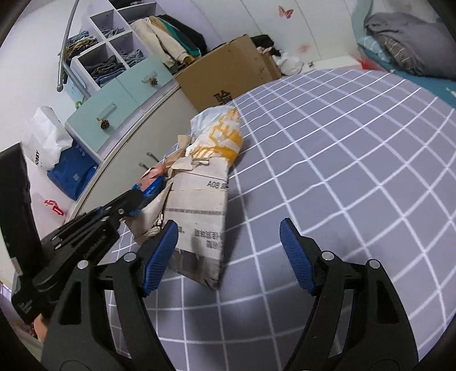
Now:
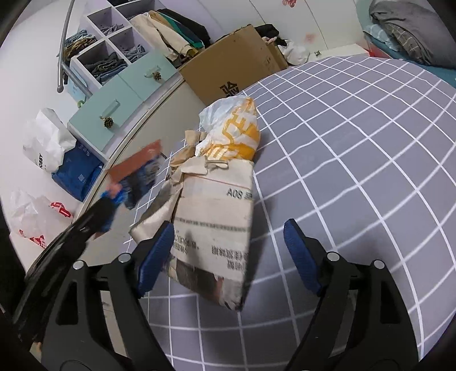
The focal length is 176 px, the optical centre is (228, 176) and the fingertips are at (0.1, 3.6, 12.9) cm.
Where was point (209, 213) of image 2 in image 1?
[192, 201]
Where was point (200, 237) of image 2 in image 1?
[185, 223]
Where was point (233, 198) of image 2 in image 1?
[211, 188]
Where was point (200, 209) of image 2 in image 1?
[186, 198]
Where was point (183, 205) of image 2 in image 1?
[173, 197]
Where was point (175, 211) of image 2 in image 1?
[165, 203]
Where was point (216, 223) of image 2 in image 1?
[198, 210]
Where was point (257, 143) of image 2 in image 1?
[239, 147]
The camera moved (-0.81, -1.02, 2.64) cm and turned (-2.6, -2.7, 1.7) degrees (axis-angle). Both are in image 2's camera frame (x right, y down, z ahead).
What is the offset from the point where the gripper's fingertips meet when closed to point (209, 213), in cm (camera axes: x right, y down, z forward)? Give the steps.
In image 1: (192, 201)
Lens distortion: small
With the camera's turn undone = (192, 201) rotated by (2.6, 2.7, -1.7) degrees = (201, 194)
Parallax in y = 194 - 213 = -19 px
Pixels from centre = 194 - 176 = 18 px
Depth = (focal length · move down - pixels from centre · move ahead) / parallax = (176 · (-1.02) - 18 · 2.64) / (-19) = (-179.52 - 47.52) / (-19) = -227.04 / (-19) = 11.9 cm
Right of the camera = (x - centre x) · depth / focal length = (209 - 228) · 11.9 / 176 = -1.3 cm
Down from the camera = (y - centre y) · depth / focal length = (213 - 176) · 11.9 / 176 = 2.5 cm
From the fingertips = (right, down, depth) - fingertips = (-1.3, 2.5, 11.9) - (0.1, 3.6, 12.9) = (-1.4, -1.1, -1.0) cm
Between the fingers? maybe
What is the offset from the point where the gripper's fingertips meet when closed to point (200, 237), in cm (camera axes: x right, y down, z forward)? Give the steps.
In image 1: (185, 223)
Lens distortion: small
With the camera's turn undone = (185, 223) rotated by (2.6, 2.7, -1.7) degrees = (195, 215)
Parallax in y = 215 - 237 = -22 px
Pixels from centre = 215 - 176 = 39 px
Depth = (focal length · move down - pixels from centre · move ahead) / parallax = (176 · (-1.02) - 39 · 2.64) / (-22) = (-179.52 - 102.96) / (-22) = -282.48 / (-22) = 12.8 cm
Right of the camera ≈ -2.2 cm
Down from the camera ≈ 4.8 cm
From the fingertips = (right, down, depth) - fingertips = (-2.2, 4.8, 12.8) - (0.1, 3.6, 12.9) = (-2.3, 1.2, -0.1) cm
Between the fingers? maybe
